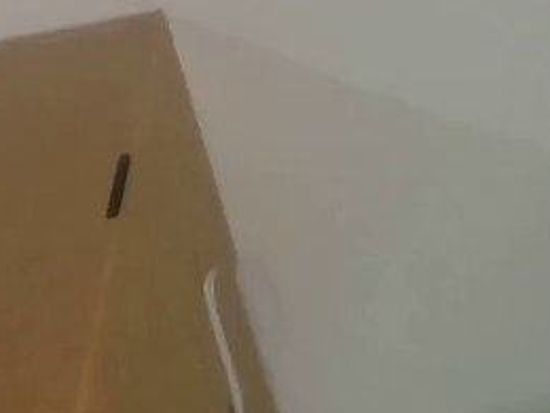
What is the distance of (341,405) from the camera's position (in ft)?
2.43

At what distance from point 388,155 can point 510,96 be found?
6.8 centimetres

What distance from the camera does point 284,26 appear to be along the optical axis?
618 mm

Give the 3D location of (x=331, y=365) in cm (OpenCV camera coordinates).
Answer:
(3.2, 9.1, 72.5)

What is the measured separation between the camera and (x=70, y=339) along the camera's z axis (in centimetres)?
40.0

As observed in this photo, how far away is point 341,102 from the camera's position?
0.64 m

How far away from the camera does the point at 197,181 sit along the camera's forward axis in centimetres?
61.2

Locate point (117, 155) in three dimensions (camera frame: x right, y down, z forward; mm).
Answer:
(-61, -19, 505)

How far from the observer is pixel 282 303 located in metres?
0.70

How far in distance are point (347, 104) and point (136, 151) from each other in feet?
0.54

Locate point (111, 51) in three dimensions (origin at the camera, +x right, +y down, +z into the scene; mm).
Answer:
(-73, -69, 595)

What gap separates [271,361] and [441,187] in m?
0.14

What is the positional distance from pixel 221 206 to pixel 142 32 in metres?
0.10

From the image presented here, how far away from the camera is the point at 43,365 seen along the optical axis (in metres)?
0.39

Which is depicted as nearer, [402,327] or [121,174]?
[121,174]

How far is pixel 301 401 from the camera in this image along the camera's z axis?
2.425 feet

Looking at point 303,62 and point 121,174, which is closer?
point 121,174

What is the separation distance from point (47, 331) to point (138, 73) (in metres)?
0.19

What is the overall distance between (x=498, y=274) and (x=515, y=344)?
0.167 feet

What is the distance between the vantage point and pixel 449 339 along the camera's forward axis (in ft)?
2.35
